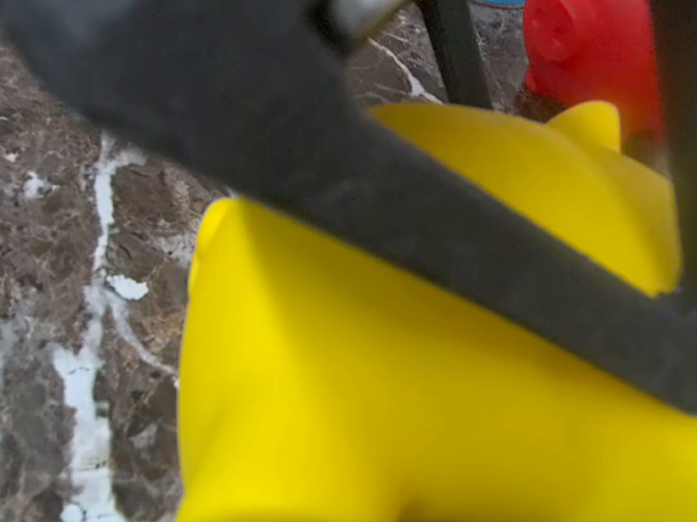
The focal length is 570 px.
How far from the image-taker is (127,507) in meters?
0.144

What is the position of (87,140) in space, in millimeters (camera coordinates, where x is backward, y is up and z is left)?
(-228, 42, 96)

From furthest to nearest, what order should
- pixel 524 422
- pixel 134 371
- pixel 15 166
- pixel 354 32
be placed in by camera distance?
pixel 15 166
pixel 134 371
pixel 524 422
pixel 354 32

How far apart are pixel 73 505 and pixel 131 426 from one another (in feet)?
0.068

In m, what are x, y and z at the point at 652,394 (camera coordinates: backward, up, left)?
(-0.067, -0.016, -0.038)

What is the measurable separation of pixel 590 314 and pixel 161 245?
0.543ft

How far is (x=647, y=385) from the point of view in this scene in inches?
2.61

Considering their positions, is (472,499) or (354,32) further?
(472,499)

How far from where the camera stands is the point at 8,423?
0.154 meters

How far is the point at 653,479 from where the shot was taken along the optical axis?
74 millimetres

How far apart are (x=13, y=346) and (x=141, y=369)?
3.4 cm

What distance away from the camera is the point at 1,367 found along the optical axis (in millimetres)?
164

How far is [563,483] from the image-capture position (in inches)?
2.97

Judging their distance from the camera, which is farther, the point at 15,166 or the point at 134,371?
the point at 15,166

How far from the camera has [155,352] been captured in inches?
6.82

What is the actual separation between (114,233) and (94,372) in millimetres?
51

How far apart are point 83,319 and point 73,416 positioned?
30 mm

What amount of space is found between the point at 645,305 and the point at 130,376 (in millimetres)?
143

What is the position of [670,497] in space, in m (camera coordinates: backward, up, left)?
(-0.074, -0.031, -0.045)

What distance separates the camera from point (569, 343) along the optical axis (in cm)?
6.1

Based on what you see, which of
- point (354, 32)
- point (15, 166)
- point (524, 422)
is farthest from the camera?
point (15, 166)

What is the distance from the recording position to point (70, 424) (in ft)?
0.512
